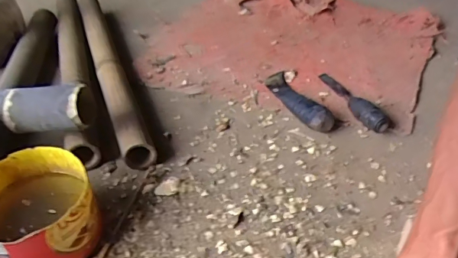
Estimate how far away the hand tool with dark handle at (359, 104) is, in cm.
78.7
